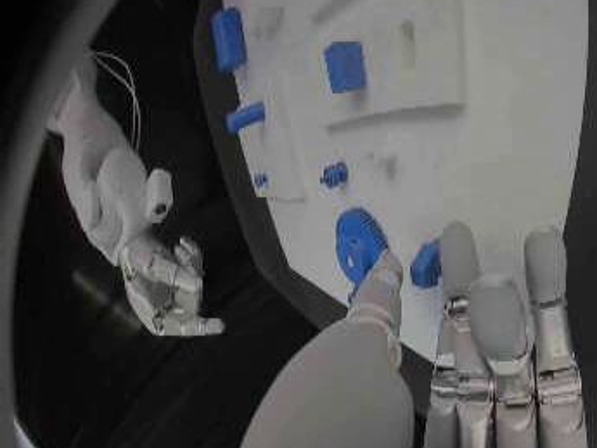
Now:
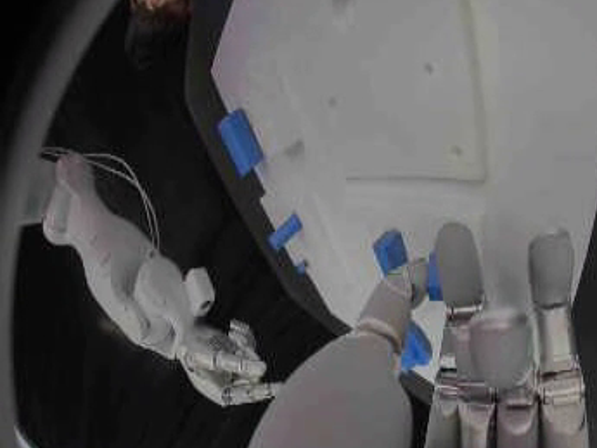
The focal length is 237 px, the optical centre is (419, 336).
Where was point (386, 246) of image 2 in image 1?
[341, 51]
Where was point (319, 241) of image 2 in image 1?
[278, 139]
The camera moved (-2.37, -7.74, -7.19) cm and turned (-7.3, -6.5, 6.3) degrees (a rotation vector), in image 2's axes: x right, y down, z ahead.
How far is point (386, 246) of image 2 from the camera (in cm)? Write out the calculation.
Same point in image 1: (341, 51)
Lens distortion: too large to triangulate
Depth by eye: about 14.6 cm
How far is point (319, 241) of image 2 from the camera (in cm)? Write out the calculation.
Same point in image 1: (278, 139)
Lens distortion: too large to triangulate
Depth by eye: about 24.6 cm
